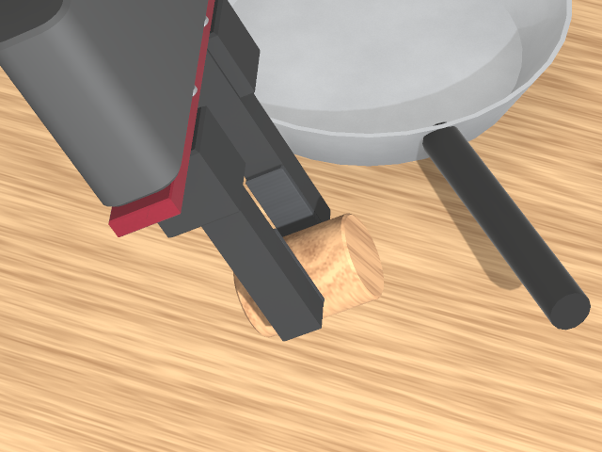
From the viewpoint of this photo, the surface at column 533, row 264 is 1.10 m away.
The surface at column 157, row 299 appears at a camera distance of 1.18 m.
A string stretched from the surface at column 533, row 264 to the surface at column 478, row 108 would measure 0.20 m.
